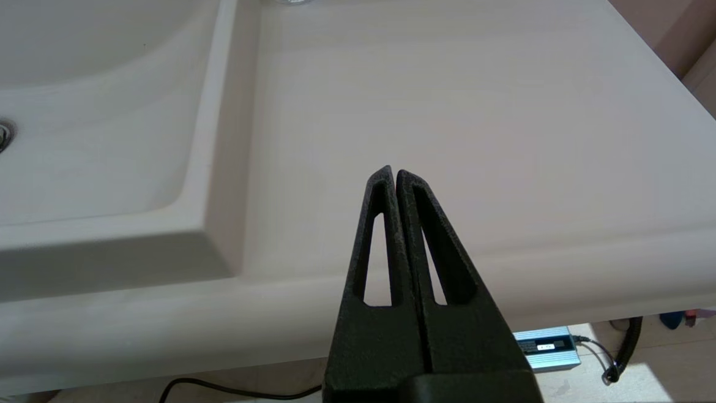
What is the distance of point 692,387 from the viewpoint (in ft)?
2.84

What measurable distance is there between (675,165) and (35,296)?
43.9 centimetres

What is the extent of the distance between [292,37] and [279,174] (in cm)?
18.7

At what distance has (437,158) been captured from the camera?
1.001 feet

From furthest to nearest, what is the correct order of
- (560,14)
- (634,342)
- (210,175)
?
(634,342)
(560,14)
(210,175)

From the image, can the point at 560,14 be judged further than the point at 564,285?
Yes

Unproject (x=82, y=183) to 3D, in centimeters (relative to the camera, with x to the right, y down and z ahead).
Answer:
(-24.2, -1.6, 35.0)

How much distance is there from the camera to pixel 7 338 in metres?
0.22

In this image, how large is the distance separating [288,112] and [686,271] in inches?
12.12

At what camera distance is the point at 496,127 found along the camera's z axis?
32.2 cm

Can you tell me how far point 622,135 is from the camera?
312 mm

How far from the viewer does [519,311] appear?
0.23 meters

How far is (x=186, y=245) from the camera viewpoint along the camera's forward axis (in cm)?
20.7

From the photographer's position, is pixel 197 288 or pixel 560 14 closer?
pixel 197 288

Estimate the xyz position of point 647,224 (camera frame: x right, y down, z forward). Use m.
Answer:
(0.199, 0.016, 0.263)

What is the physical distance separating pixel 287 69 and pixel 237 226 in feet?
0.62

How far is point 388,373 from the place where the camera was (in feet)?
0.22

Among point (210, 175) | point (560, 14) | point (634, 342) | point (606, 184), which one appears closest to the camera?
point (210, 175)

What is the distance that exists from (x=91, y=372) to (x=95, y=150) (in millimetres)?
224

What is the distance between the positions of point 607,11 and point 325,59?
12.30 inches

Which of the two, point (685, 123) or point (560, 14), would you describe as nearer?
point (685, 123)

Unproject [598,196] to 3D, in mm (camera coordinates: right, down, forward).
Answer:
(174, -4, 277)

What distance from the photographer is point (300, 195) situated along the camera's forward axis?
0.29 metres
